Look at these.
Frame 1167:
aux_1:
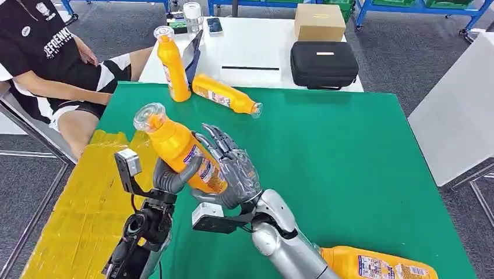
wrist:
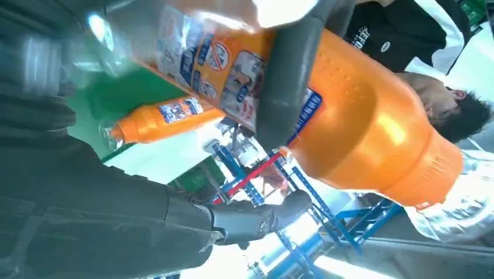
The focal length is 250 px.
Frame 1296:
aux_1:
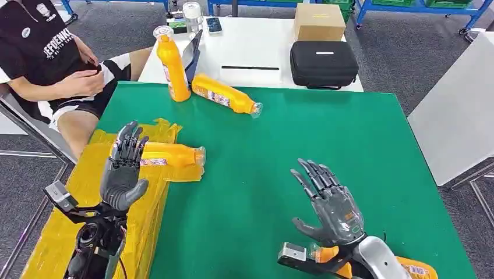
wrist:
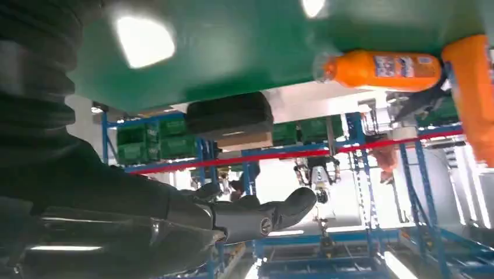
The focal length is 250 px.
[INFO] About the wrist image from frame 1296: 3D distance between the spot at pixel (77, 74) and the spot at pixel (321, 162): 411.5 centimetres
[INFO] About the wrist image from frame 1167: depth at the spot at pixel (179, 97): 60.8 centimetres
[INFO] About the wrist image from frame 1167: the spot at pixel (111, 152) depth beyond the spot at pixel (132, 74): 16.6 centimetres
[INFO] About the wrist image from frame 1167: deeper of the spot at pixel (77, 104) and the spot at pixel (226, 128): the spot at pixel (226, 128)
